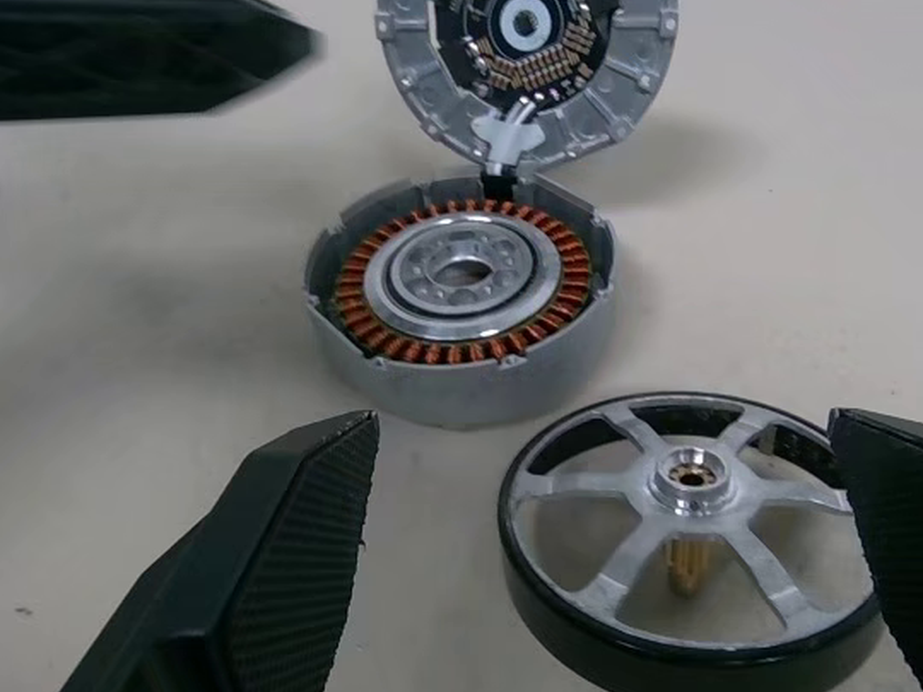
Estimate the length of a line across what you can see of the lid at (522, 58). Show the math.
True span ≈ 9.1 cm
Opposite edges: (387, 58), (669, 58)
Span in the image = 669 − 387 = 282 px
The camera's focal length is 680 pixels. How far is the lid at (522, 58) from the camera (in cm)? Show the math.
Distance from the camera = focal length × true span ÷ span in the image = 680 × 9.1 ÷ 282 = 21.9 cm
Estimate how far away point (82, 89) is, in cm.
12.9
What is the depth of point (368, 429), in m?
0.099
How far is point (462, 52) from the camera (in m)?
0.222
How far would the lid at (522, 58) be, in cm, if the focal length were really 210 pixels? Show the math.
Distance from the camera = focal length × true span ÷ span in the image = 210 × 9.1 ÷ 282 = 6.8 cm
